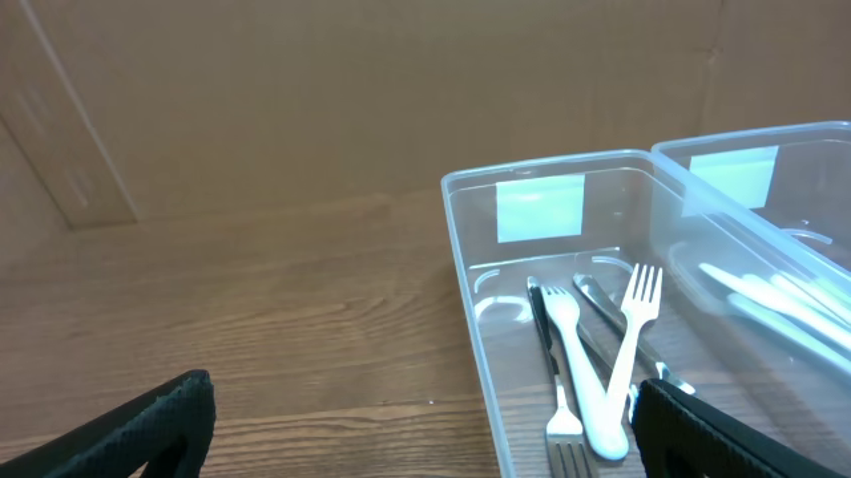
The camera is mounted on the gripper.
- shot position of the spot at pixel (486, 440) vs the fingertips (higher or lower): lower
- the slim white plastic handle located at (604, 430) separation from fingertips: 0.210 m
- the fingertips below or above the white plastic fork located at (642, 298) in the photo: below
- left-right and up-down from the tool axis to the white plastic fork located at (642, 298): right by 0.178 m and down by 0.128 m
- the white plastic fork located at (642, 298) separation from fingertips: 0.316 m
